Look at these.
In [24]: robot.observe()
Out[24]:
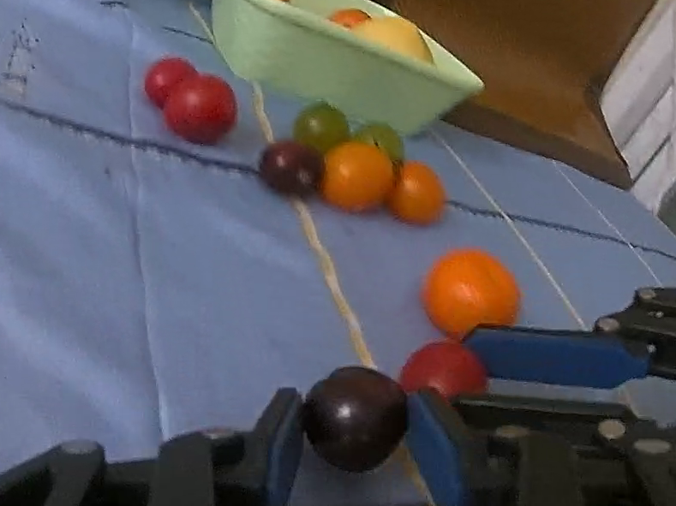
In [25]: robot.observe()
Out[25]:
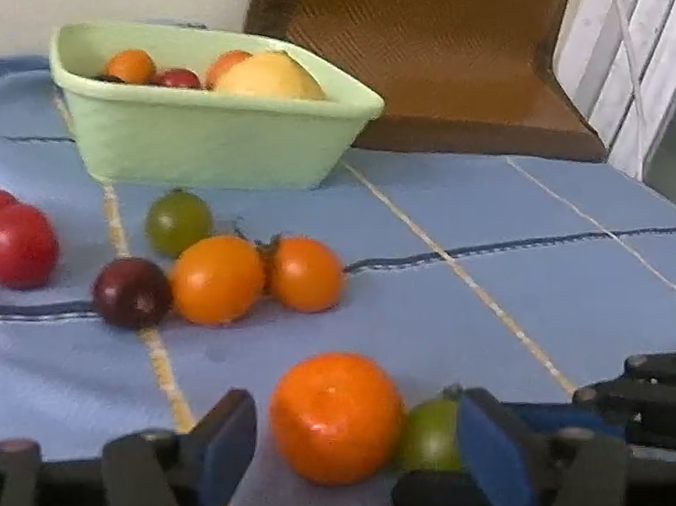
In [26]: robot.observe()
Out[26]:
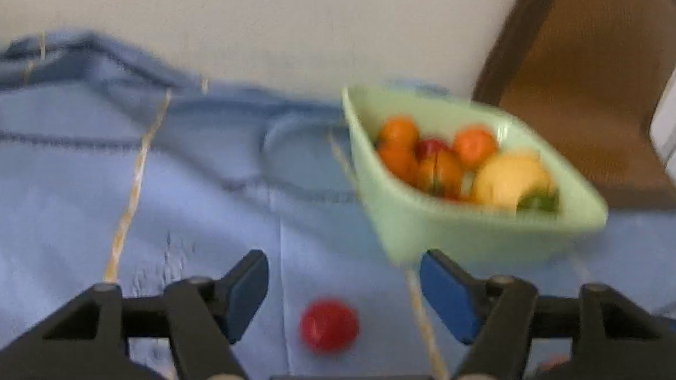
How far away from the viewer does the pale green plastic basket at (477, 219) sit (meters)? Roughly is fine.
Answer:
0.21 m
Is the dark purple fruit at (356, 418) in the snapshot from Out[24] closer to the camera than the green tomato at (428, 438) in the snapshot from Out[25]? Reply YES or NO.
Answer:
YES
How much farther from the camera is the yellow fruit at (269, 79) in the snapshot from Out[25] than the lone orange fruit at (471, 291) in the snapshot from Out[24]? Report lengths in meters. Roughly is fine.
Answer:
0.08 m
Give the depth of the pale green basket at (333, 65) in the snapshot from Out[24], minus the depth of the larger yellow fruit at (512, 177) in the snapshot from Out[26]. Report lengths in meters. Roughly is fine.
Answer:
0.08 m
